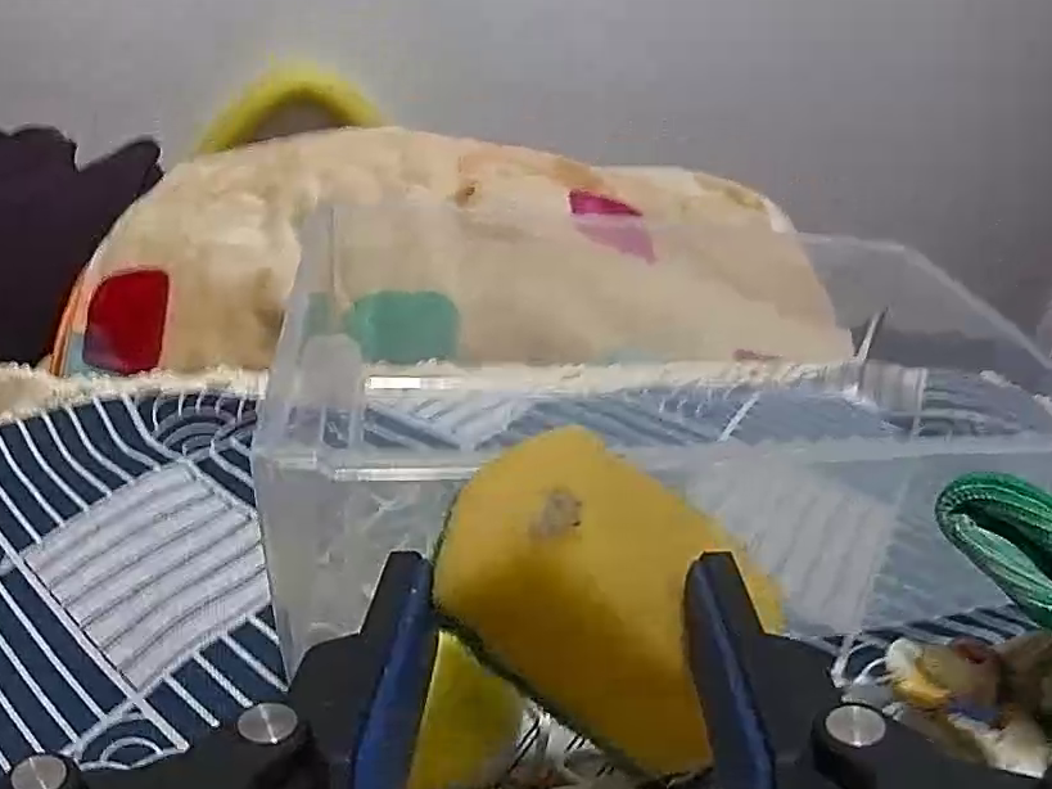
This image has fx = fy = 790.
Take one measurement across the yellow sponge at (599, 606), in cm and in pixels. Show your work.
True size: about 4.1 cm
Endpoints: (534, 697), (678, 497)
Size in pixels = sqrt((678 - 534)^2 + (697 - 497)^2) = 246 px
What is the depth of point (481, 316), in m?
0.315
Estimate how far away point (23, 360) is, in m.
0.512
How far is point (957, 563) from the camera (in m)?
0.214
